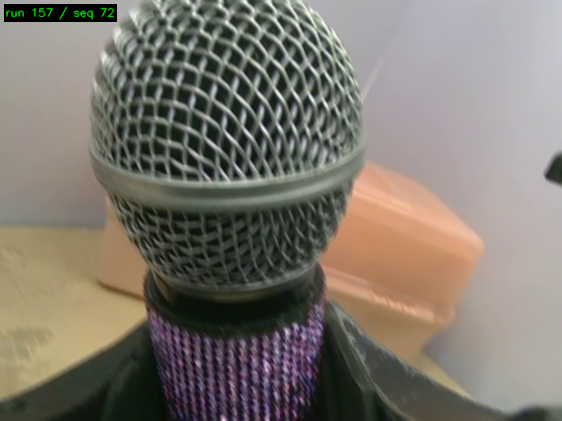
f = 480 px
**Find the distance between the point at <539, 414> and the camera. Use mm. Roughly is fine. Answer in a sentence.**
The point at <539, 414> has a depth from the camera of 33mm.

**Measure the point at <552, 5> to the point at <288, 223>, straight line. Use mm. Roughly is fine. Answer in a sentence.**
A string stretched from the point at <552, 5> to the point at <288, 223> would measure 746mm.

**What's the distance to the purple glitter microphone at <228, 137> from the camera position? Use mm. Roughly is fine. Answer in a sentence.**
The depth of the purple glitter microphone at <228, 137> is 71mm.

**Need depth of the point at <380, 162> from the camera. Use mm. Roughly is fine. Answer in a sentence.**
The camera is separated from the point at <380, 162> by 837mm.

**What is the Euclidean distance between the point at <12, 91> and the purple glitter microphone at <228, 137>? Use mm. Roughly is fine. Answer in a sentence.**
The straight-line distance between the point at <12, 91> and the purple glitter microphone at <228, 137> is 536mm.

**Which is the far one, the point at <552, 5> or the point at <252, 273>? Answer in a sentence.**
Of the point at <552, 5> and the point at <252, 273>, the one farther from the camera is the point at <552, 5>.

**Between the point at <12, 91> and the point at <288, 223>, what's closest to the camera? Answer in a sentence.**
For the point at <12, 91> versus the point at <288, 223>, closer to the camera is the point at <288, 223>.

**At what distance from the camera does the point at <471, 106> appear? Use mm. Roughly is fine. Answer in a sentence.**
From the viewpoint of this photo, the point at <471, 106> is 734mm away.

